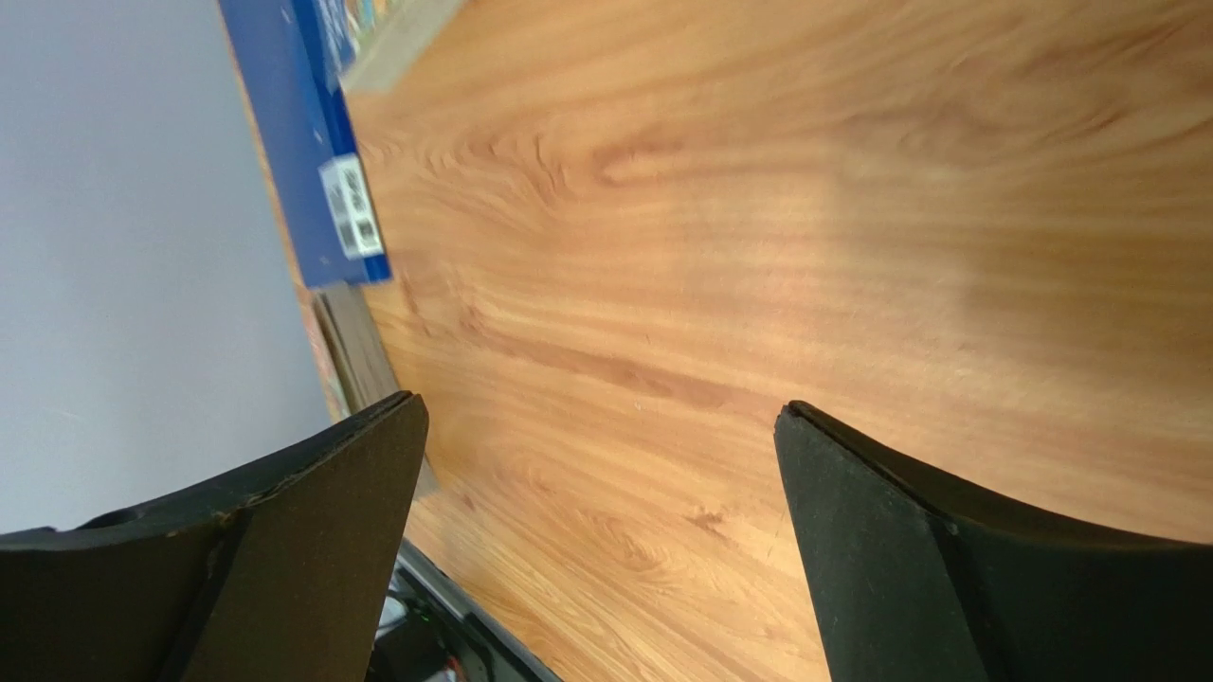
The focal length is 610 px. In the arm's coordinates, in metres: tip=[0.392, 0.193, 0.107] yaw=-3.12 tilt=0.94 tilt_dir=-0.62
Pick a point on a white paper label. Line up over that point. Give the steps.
White paper label: at (343, 178)
Going straight down, the gripper lands at: (801, 320)
Gap right in the image ≈ -0.370 m
Gap up in the image ≈ 0.017 m
Image right, in the arm's axes = (cos(yaw), sin(yaw)) = (cos(-3.12), sin(-3.12)) = (-1.000, -0.022)
Image up, in the arm's axes = (-sin(yaw), cos(yaw)) = (0.022, -1.000)
Move = gap right × image right + gap up × image up = -0.370 × (-1.000, -0.022) + 0.017 × (0.022, -1.000) = (0.370, -0.009) m
Target = tip + move = (0.392, 0.193) + (0.370, -0.009) = (0.762, 0.184) m
Length of the move = √(0.370² + (-0.009)²) = 0.370 m
Already lined up (within 0.02 m)? 0.370 ≥ 0.02, so no
